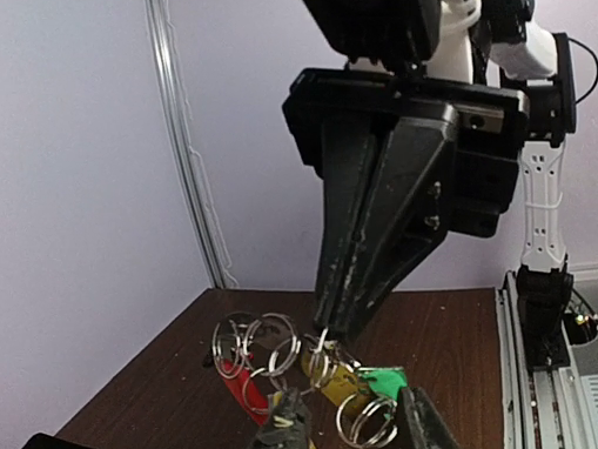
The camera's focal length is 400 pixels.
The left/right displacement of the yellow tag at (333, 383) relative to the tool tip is 0.007m to the left.
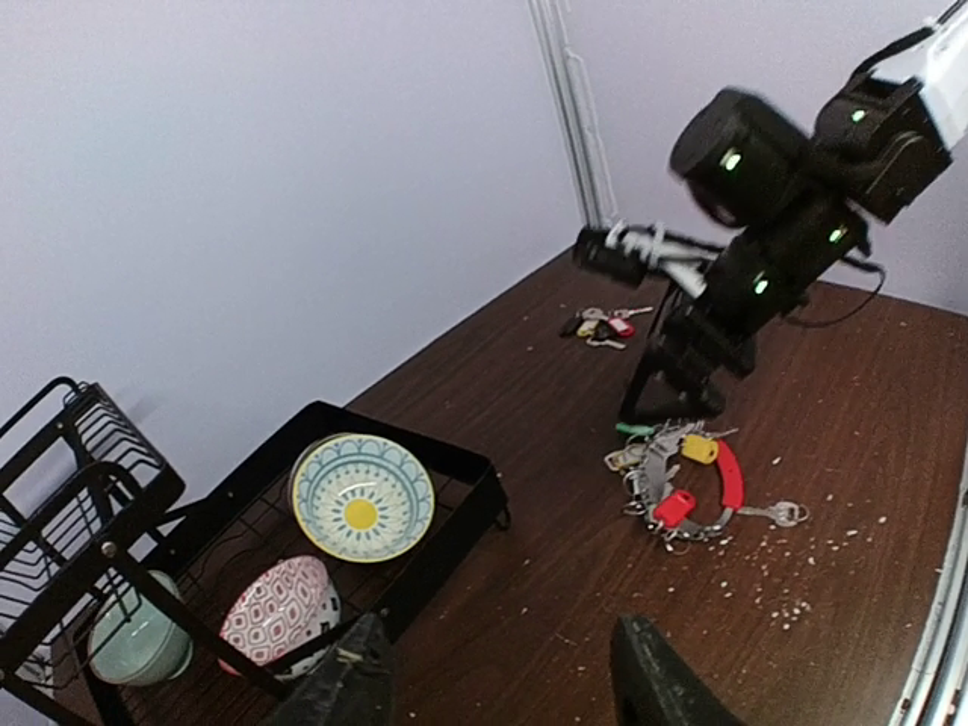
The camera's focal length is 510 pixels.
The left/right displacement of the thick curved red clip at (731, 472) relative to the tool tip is 0.205m to the right.
